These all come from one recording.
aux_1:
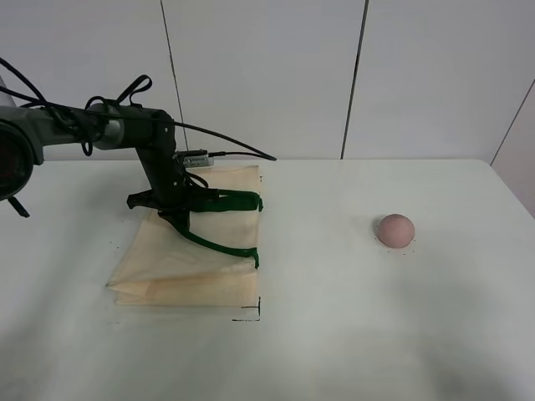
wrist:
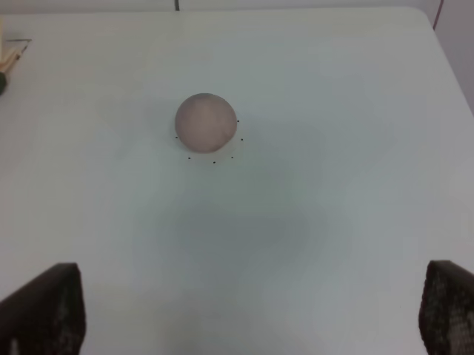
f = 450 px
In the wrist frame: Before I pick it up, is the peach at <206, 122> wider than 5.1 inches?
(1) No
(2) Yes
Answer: 1
